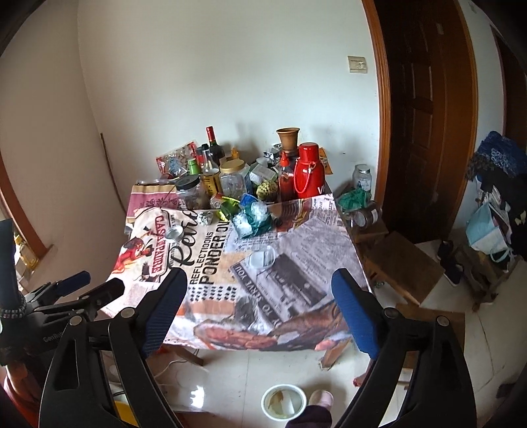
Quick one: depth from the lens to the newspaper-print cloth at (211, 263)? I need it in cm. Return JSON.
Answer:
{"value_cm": 53.1}
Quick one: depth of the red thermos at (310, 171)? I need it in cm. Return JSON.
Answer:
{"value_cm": 60.3}
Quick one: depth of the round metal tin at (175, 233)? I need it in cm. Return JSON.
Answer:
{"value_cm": 66.8}
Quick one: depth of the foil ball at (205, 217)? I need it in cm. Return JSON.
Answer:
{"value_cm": 66.4}
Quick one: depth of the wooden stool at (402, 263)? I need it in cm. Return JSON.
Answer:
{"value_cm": 69.0}
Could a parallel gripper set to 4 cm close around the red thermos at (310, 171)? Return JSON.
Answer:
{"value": false}
